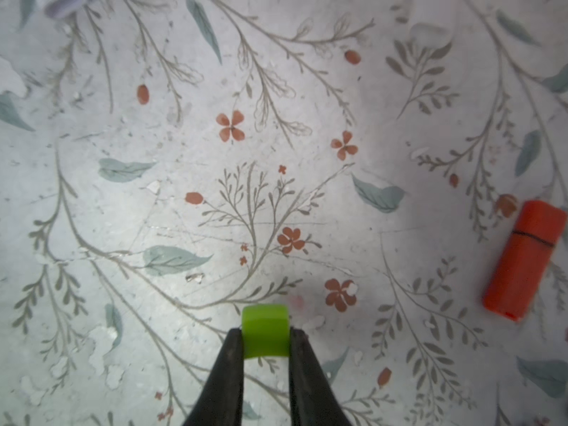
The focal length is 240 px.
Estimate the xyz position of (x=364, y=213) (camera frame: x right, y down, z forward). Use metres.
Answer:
(0.039, 0.000, 0.122)

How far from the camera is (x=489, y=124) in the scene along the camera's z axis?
0.126 m

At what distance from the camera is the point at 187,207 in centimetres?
11.1

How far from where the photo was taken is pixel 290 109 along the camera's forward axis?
0.113 metres

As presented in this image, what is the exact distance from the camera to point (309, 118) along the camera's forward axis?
115 millimetres

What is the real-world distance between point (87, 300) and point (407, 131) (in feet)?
0.568

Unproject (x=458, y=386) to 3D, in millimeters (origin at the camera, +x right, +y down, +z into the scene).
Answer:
(92, 86, 136)

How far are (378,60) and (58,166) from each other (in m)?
0.158

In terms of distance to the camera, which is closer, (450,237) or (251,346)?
(251,346)

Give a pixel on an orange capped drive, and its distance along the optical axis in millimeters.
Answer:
(526, 259), 125 millimeters

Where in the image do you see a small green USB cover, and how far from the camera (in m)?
(264, 330), 0.089 m

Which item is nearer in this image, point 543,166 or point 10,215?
point 10,215

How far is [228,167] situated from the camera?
112 mm

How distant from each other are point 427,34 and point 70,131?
0.174 metres

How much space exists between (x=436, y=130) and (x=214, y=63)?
11.1 cm

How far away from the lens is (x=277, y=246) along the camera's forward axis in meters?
0.118

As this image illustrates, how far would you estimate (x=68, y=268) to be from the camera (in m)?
0.106

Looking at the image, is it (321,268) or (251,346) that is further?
(321,268)

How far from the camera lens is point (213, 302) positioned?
11.6 cm
